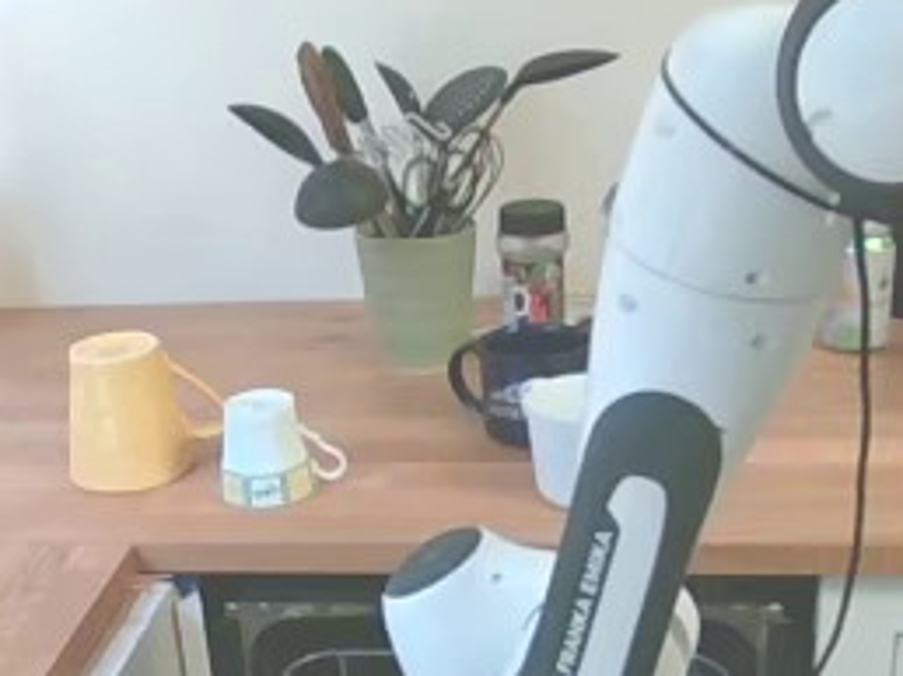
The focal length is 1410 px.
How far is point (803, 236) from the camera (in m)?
0.623
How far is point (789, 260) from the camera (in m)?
0.628
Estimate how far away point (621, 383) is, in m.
0.666
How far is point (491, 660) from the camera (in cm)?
81.8
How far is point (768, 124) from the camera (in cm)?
60.2
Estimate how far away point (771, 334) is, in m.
0.654
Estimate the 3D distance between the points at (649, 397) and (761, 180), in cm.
10.9
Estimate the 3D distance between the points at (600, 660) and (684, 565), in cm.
6.6
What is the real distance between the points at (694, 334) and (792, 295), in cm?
4.8
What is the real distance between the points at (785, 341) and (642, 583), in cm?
13.2
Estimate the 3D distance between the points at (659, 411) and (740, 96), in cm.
14.3
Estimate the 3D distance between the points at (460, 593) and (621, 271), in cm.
22.3
